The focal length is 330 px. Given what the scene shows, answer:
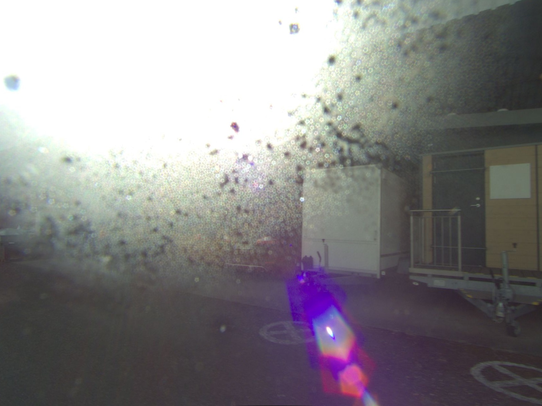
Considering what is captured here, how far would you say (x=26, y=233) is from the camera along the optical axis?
1241 centimetres

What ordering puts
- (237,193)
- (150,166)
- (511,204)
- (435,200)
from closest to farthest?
1. (511,204)
2. (435,200)
3. (150,166)
4. (237,193)

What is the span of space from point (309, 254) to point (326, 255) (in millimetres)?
369

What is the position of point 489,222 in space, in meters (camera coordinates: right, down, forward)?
(3.73, 0.33, 5.66)

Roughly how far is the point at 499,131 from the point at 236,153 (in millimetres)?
12858

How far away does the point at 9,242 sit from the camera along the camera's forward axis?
11.4 meters

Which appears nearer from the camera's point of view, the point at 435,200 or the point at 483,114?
the point at 483,114

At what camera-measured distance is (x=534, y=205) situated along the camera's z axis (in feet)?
17.5

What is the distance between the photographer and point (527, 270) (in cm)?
529

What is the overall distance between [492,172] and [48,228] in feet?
49.3

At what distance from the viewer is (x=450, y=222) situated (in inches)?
237

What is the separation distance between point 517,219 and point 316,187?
339 centimetres

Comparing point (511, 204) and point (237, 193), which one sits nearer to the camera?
point (511, 204)

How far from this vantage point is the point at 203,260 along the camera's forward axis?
11.9 metres

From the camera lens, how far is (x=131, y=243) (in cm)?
1130

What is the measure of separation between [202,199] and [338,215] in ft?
71.0

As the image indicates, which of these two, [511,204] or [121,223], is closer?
[511,204]

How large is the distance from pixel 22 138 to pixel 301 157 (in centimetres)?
1153

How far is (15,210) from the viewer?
1482 centimetres

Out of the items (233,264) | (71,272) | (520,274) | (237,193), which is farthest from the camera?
(237,193)

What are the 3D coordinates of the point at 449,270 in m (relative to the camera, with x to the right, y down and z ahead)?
(2.84, 1.04, 5.27)

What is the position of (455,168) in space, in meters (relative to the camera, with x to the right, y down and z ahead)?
(3.34, -0.60, 6.02)

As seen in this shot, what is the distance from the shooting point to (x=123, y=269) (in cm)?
948
